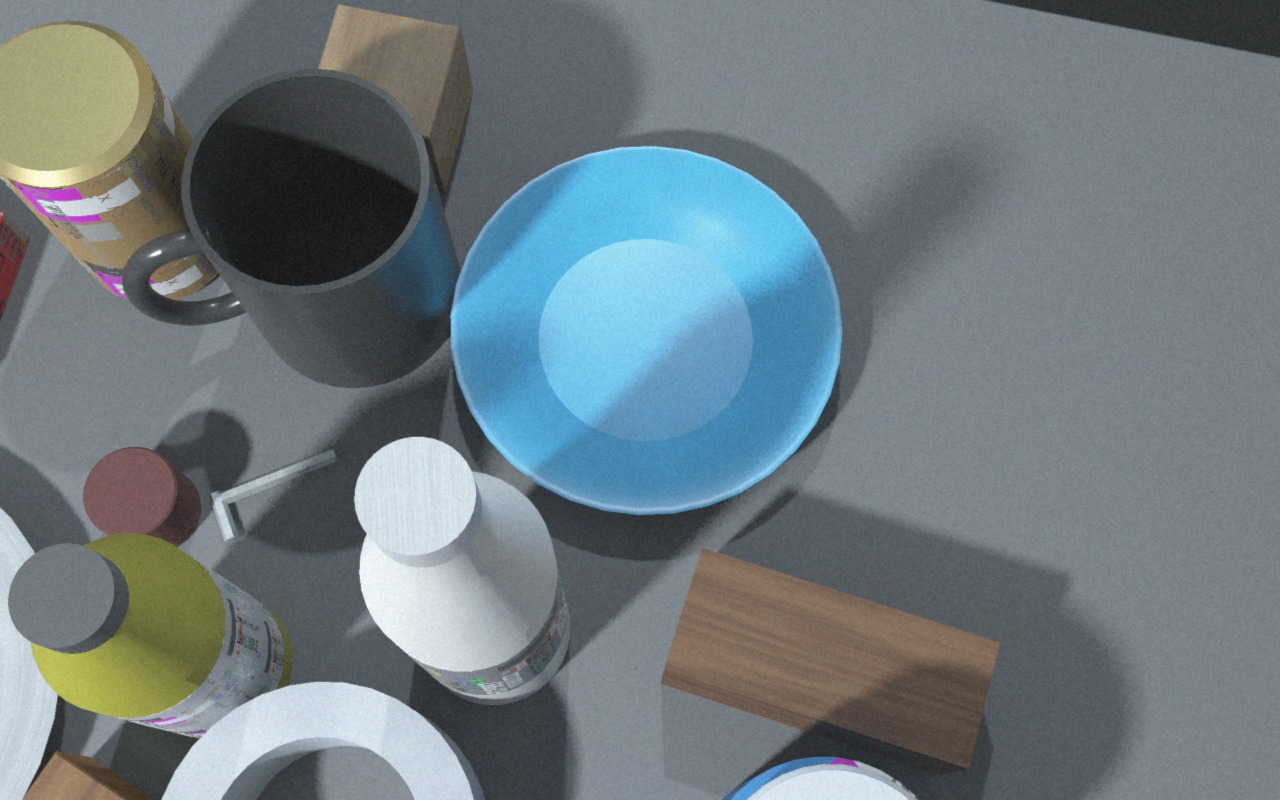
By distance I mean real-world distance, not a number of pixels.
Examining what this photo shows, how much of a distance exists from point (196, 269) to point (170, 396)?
5.4 cm

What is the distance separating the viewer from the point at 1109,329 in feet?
2.032

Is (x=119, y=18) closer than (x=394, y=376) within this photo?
No

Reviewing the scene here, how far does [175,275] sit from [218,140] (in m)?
0.084

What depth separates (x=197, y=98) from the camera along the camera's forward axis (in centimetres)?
64.7

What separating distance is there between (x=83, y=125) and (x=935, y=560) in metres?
0.363

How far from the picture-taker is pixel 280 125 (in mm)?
557

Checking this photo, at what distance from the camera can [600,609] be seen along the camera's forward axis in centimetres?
58.2

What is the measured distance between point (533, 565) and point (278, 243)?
255 mm

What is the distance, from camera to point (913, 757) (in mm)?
538

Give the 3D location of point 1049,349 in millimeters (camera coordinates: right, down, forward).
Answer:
(174, -21, 616)

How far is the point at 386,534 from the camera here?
0.356 metres

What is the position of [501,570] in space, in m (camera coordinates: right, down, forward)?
(-0.040, 0.049, 0.414)

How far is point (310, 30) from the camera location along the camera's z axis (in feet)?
2.159

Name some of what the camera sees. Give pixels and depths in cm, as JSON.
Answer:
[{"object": "can", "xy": [96, 150], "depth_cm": 50.5}, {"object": "block", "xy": [831, 664], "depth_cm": 52.8}]

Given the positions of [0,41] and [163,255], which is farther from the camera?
[0,41]

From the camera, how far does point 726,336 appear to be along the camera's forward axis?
612 mm

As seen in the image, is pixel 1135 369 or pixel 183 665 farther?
pixel 1135 369
